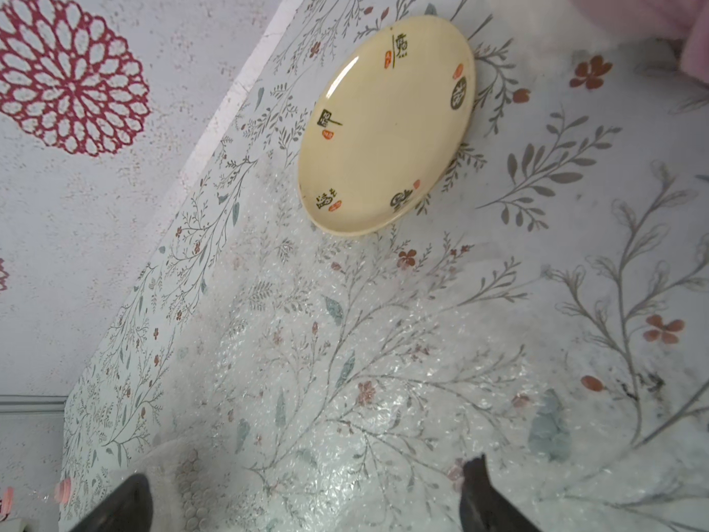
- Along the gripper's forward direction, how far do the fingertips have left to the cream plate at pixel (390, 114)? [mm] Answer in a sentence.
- In the pointing direction, the distance still to close between the jaws and the cream plate at pixel (390, 114) is 240 mm.
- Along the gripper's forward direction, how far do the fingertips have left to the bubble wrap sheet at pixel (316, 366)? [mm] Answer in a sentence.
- In the pointing direction, the distance still to close between the jaws and the bubble wrap sheet at pixel (316, 366) is 166 mm.
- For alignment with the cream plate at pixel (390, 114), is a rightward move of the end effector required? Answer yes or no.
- Yes.
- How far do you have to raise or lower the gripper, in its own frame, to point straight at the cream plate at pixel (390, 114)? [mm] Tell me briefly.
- It's 90 mm up in the gripper's frame.
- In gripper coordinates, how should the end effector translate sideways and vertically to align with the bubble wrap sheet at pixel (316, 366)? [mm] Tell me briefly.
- Move the gripper 6 mm right and 81 mm down.
